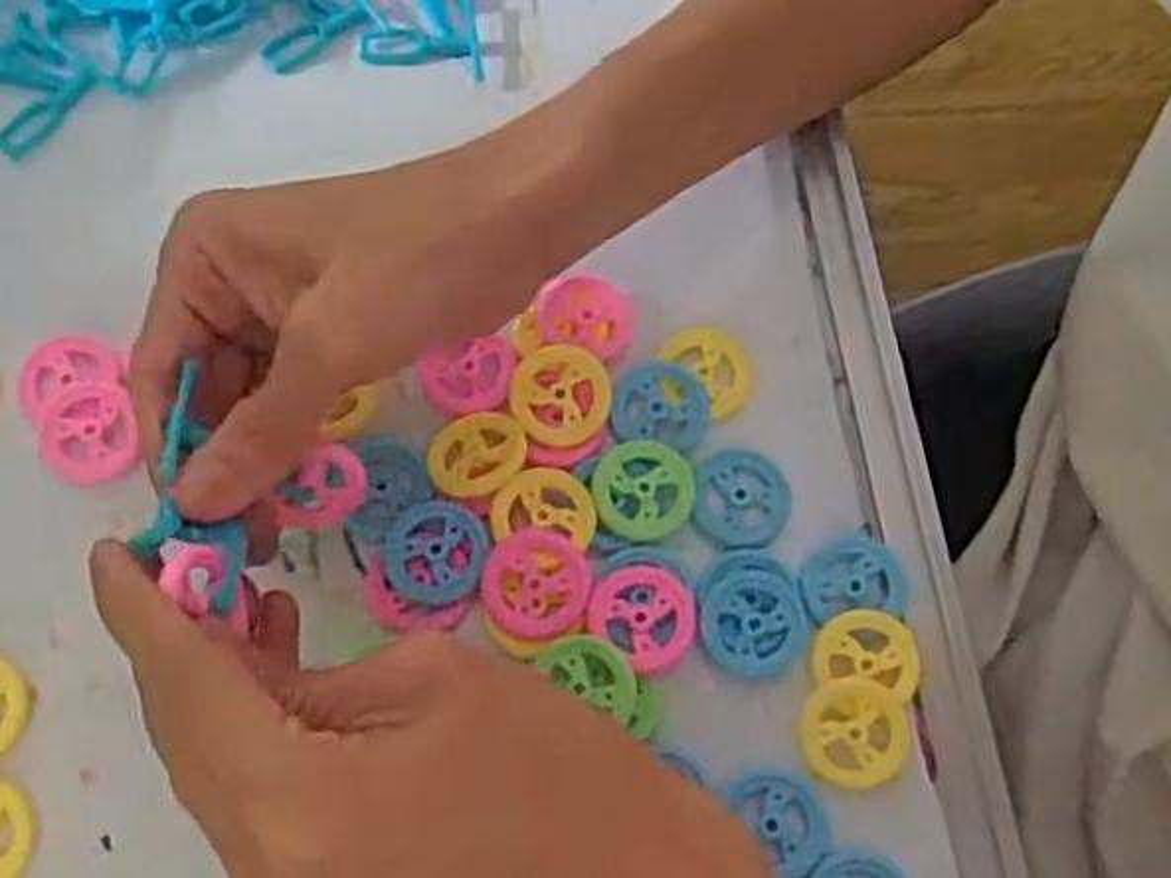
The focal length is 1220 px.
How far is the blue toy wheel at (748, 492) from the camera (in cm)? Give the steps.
Edges: (741, 448), (741, 548)
Actual size ≈ 3.0 cm
Size in the image = 548 − 448 = 100 px
Depth = focal length × actual size ÷ size in the image = 1220 × 3.0 ÷ 100 = 36.6 cm
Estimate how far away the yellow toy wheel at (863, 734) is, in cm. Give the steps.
Edges: (857, 677), (857, 790)
Actual size ≈ 3.1 cm
Size in the image = 790 − 677 = 113 px
Depth = focal length × actual size ÷ size in the image = 1220 × 3.1 ÷ 113 = 33.5 cm
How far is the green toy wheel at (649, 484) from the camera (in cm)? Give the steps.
Edges: (590, 490), (696, 490)
Actual size ≈ 3.1 cm
Size in the image = 696 − 590 = 106 px
Depth = focal length × actual size ÷ size in the image = 1220 × 3.1 ÷ 106 = 35.7 cm
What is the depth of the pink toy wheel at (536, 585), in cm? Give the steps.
Edges: (535, 528), (535, 641)
Actual size ≈ 3.2 cm
Size in the image = 641 − 528 = 113 px
Depth = focal length × actual size ÷ size in the image = 1220 × 3.2 ÷ 113 = 34.5 cm
